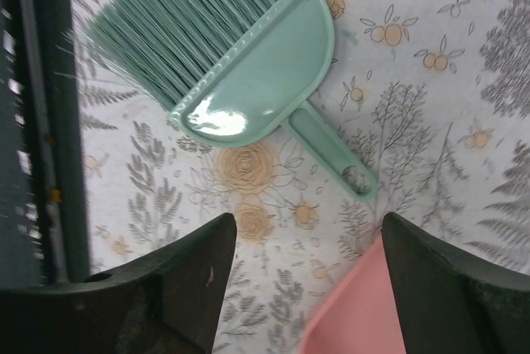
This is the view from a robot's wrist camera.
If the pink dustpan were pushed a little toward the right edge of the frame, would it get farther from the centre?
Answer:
yes
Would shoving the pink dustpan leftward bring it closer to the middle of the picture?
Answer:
yes
